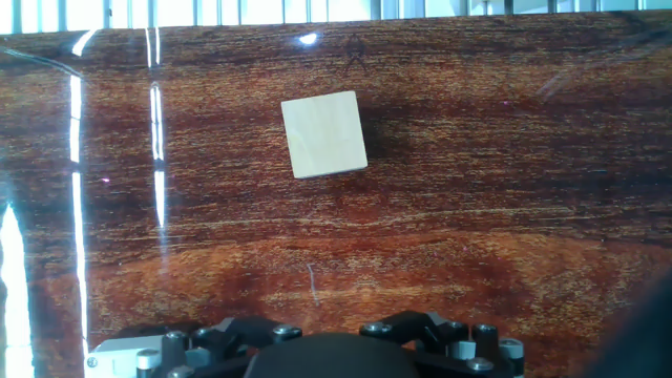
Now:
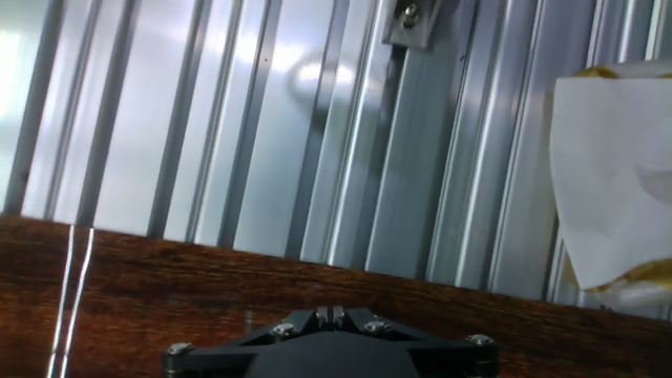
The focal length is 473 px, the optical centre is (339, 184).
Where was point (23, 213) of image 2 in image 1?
[114, 27]
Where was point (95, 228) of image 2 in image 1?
[158, 27]
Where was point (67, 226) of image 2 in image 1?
[142, 28]
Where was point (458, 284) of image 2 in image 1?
[402, 18]
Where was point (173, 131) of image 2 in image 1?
out of view
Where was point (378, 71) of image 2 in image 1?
out of view
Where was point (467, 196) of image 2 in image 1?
out of view
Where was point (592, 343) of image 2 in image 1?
[503, 38]
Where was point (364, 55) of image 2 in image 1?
out of view
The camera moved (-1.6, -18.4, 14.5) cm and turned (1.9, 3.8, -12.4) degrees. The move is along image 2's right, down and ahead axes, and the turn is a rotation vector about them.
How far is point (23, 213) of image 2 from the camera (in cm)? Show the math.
Match in image 1: (114, 27)
Lens distortion: small
With the camera's turn undone = (114, 27) rotated by (-1.9, -3.8, 12.4) degrees = (116, -9)
Disparity in y = -9 - 213 = -222 px
Pixels from centre = -9 - 184 = -193 px
Depth = (focal length × move down - pixels from centre × move ahead) / disparity = (473 × (-18.4) - (-193) × 14.5) / (-222) = (-8703.2 - (-2798.5)) / (-222) = -5904.7 / (-222) = 26.6 cm
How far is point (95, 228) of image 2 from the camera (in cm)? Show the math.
Match in image 1: (158, 27)
Lens distortion: small
With the camera's turn undone = (158, 27) rotated by (-1.9, -3.8, 12.4) degrees = (161, 1)
Disparity in y = 1 - 228 = -227 px
Pixels from centre = 1 - 184 = -183 px
Depth = (focal length × move down - pixels from centre × move ahead) / disparity = (473 × (-18.4) - (-183) × 14.5) / (-227) = (-8703.2 - (-2653.5)) / (-227) = -6049.7 / (-227) = 26.7 cm
